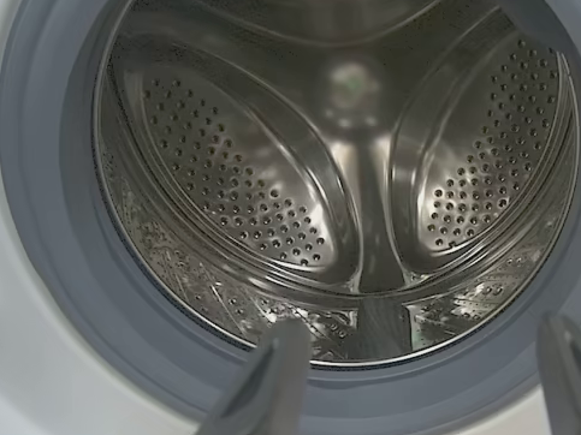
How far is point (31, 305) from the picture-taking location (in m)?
0.36

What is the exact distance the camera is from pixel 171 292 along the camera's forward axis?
38.5 centimetres

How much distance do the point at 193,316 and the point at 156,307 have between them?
2.2 cm

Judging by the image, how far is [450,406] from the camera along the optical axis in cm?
35.3

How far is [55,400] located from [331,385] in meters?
0.17

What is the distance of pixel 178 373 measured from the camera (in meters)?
0.38

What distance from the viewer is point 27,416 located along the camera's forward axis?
38.7 cm

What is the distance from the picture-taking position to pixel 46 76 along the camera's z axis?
0.31m

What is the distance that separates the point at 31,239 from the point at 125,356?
8.4 centimetres

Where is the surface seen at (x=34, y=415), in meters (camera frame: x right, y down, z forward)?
(-0.155, 0.123, 0.388)

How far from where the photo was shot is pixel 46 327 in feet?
1.21

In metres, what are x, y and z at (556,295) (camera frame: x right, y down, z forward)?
(0.154, 0.045, 0.319)

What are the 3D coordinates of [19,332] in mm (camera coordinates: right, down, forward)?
(-152, 67, 370)

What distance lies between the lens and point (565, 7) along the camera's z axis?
25.9cm

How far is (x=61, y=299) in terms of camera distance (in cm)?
35.5
